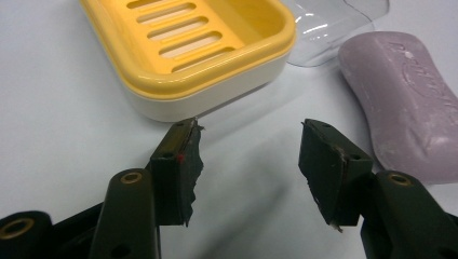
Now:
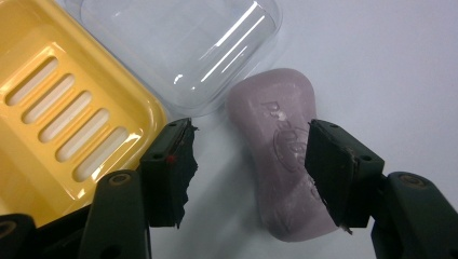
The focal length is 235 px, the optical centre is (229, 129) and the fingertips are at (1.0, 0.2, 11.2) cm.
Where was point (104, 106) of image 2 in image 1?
[217, 29]
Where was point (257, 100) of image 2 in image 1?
[384, 39]
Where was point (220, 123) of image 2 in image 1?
[325, 75]
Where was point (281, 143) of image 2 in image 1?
[411, 73]
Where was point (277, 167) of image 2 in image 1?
[407, 91]
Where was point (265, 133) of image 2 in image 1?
[393, 62]
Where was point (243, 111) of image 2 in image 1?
[367, 46]
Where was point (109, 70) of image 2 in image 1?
out of view
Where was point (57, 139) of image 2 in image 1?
[166, 40]
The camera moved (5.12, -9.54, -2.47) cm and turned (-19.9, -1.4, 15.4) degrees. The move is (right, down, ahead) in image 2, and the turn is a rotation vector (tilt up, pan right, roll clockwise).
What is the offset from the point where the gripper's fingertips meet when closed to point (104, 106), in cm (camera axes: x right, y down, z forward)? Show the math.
Same point in image 1: (217, 29)
Lens distortion: small
Corrected for the turn = (217, 29) rotated by (19.9, 1.4, -15.4) degrees = (175, -79)
Shift in y = -79 − 106 = -185 px
Pixels from centre = -79 − 129 = -208 px
Depth = (focal length × move down − pixels from centre × move ahead) ÷ shift = (235 × (-9.54) − (-208) × (-2.47)) ÷ (-185) = (-2241.9 − 513.76) ÷ (-185) = -2755.66 ÷ (-185) = 14.9 cm
Right of the camera = (x − centre x) × depth ÷ focal length = (104 − 229) × 14.9 ÷ 235 = -7.9 cm
Down from the camera = (y − centre y) × depth ÷ focal length = (106 − 129) × 14.9 ÷ 235 = -1.5 cm
From the fingertips = (right, down, depth) − fingertips = (-7.9, -1.5, 14.9) − (1.0, 0.2, 11.2) = (-8.9, -1.7, 3.7) cm
Between the fingers? no
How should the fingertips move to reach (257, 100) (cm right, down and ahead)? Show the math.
Same point in image 1: (384, 39)
Lens distortion: small
Corrected for the turn = (384, 39) rotated by (19.9, 1.4, -15.4) degrees = (386, -133)
Shift in y = -133 − 100 = -233 px
Pixels from centre = -133 − 129 = -262 px
Depth = (focal length × move down − pixels from centre × move ahead) ÷ shift = (235 × (-9.54) − (-262) × (-2.47)) ÷ (-233) = (-2241.9 − 647.14) ÷ (-233) = -2889.04 ÷ (-233) = 12.4 cm
Right of the camera = (x − centre x) × depth ÷ focal length = (257 − 229) × 12.4 ÷ 235 = 1.5 cm
Down from the camera = (y − centre y) × depth ÷ focal length = (100 − 129) × 12.4 ÷ 235 = -1.5 cm
From the fingertips = (right, down, depth) − fingertips = (1.5, -1.5, 12.4) − (1.0, 0.2, 11.2) = (0.5, -1.7, 1.2) cm
Between the fingers? no
